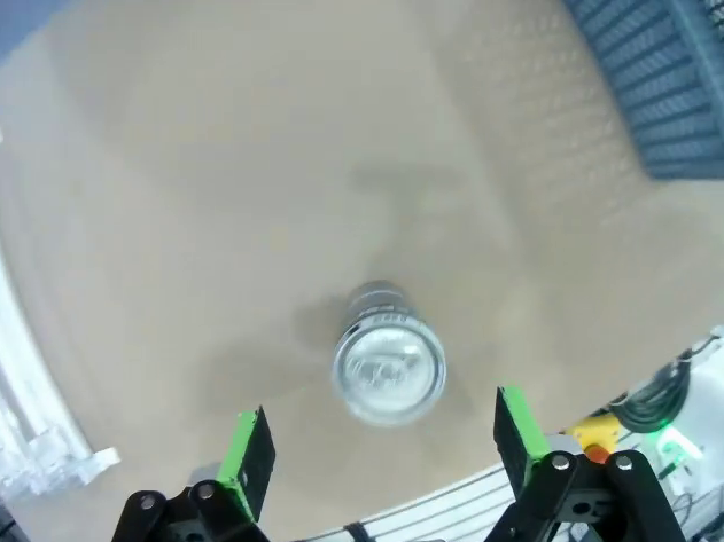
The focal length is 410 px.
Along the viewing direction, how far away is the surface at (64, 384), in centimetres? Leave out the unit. 33.2
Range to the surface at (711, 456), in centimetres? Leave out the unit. 36.9
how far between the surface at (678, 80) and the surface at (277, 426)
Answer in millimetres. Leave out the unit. 425
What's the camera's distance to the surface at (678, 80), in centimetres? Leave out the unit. 21.2
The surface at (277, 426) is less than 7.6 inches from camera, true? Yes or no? no
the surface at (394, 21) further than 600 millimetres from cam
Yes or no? no
